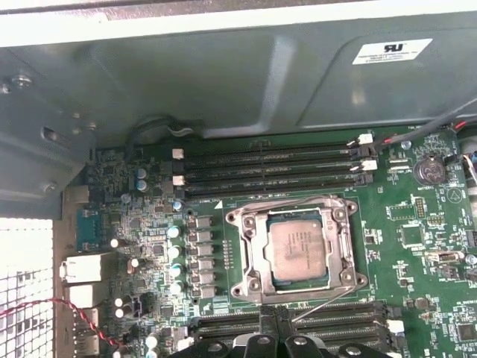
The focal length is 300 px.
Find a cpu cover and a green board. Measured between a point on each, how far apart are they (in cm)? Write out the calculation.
Cpu cover: at (253, 250), depth ≈ 22.0 cm
Green board: at (417, 224), depth ≈ 23.0 cm
Gap across the image ≈ 13.1 cm
Depth gap = 23.0 - 22.0 = 1.0 cm
Distance = sqrt(gap across the image^2 + depth gap^2) = sqrt(13.1^2 + 1.0^2) = 13.1 cm
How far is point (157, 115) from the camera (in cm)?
19.1
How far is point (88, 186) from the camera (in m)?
0.208
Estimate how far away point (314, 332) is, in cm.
21.4
